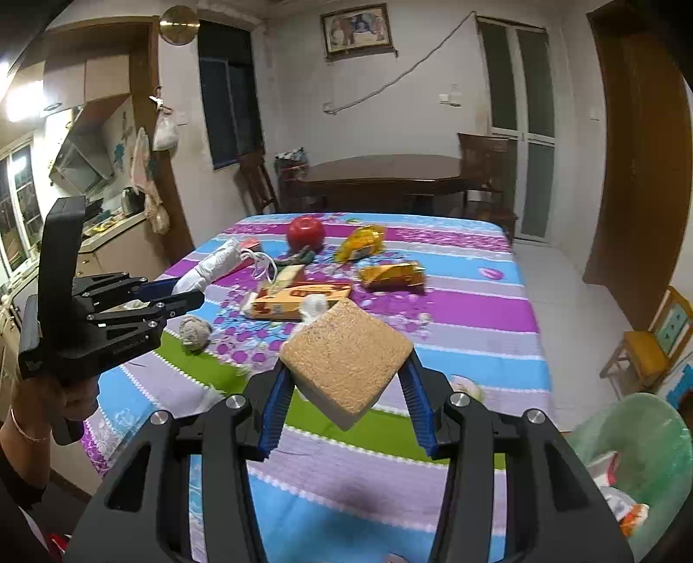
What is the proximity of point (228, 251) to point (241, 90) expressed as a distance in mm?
2302

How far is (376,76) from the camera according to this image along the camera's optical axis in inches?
63.36

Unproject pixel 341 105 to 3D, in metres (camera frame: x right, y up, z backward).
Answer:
(-0.057, 1.516, -1.832)

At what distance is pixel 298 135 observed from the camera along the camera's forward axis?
208.9cm

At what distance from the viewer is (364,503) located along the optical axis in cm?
14.5

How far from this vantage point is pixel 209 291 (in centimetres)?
42.6

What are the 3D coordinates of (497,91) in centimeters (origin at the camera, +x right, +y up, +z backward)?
(114.4, 150.8, -138.2)

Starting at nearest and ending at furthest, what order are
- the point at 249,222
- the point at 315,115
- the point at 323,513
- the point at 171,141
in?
the point at 323,513
the point at 249,222
the point at 171,141
the point at 315,115

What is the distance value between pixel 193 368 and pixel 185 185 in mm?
1466

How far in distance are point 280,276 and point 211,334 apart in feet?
0.431

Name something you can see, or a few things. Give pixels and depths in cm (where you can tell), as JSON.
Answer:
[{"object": "tan sponge block", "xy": [347, 360], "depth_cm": 10.0}, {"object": "floral tablecloth", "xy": [477, 312], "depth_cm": 31.3}, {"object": "pale green bin", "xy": [641, 438]}]

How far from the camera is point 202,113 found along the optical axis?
1.263m

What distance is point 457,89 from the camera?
4.843 feet

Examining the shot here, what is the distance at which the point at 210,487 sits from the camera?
0.042 metres

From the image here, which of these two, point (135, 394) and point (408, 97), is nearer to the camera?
point (135, 394)

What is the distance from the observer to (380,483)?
15.8 cm

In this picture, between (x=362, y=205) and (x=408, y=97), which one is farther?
(x=408, y=97)

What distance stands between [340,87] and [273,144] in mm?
803
